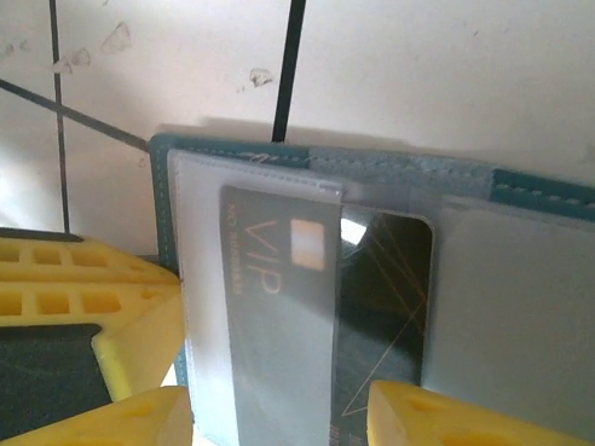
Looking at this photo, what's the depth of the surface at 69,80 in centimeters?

16.4 cm.

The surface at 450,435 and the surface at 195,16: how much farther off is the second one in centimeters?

5.4 cm.

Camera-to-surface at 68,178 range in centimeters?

18.3 cm.

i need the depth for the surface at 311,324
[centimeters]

11.6 cm.

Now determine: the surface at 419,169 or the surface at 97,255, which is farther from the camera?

The surface at 97,255.

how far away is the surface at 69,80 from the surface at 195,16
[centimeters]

6.7 cm.

